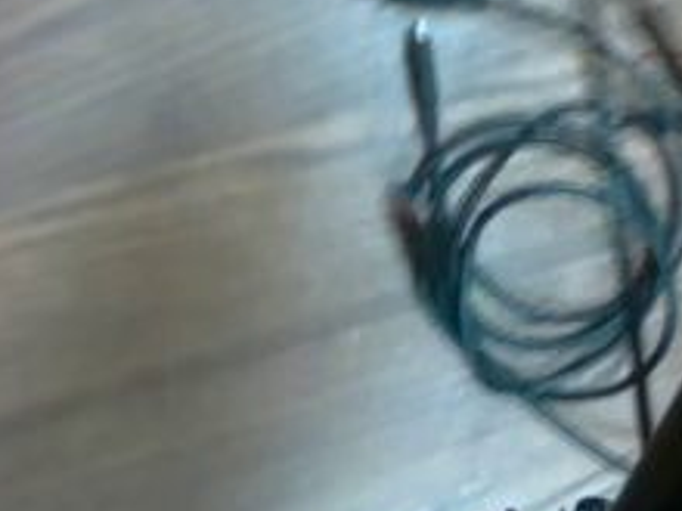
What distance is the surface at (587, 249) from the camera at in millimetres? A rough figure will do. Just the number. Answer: 408
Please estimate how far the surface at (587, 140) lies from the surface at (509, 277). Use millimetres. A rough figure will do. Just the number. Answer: 64
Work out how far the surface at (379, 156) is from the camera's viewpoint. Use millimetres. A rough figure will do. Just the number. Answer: 401
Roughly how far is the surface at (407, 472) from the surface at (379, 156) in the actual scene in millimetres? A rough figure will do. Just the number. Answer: 129
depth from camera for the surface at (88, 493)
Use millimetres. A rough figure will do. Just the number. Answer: 416
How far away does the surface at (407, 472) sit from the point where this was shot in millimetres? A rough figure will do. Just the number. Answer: 419
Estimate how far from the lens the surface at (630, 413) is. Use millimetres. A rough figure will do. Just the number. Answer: 418
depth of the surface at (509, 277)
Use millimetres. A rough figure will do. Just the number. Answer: 409
